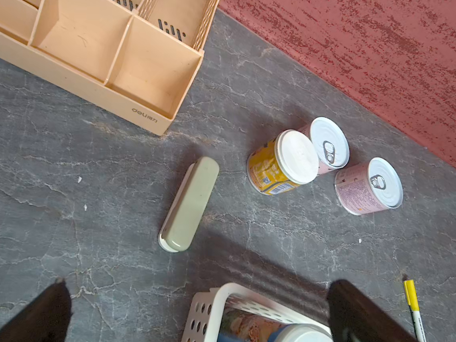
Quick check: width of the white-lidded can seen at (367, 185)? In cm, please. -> 9.7
